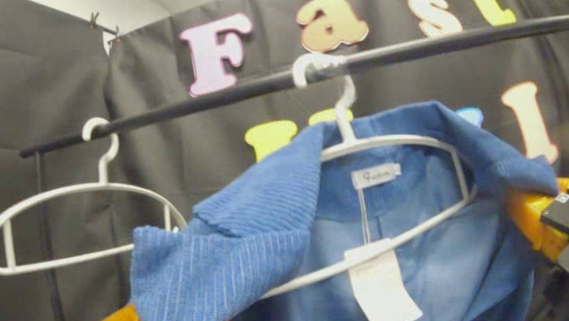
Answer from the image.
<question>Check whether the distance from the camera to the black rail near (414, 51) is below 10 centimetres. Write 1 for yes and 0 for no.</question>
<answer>0</answer>
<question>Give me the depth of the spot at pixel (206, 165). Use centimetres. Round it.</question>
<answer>93 centimetres</answer>
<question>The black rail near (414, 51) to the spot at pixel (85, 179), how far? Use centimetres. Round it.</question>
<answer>100 centimetres</answer>
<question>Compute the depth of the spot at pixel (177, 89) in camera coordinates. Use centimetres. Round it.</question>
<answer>103 centimetres</answer>
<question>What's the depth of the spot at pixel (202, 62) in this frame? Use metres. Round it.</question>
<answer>1.04 metres</answer>
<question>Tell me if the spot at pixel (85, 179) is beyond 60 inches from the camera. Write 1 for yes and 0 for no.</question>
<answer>0</answer>
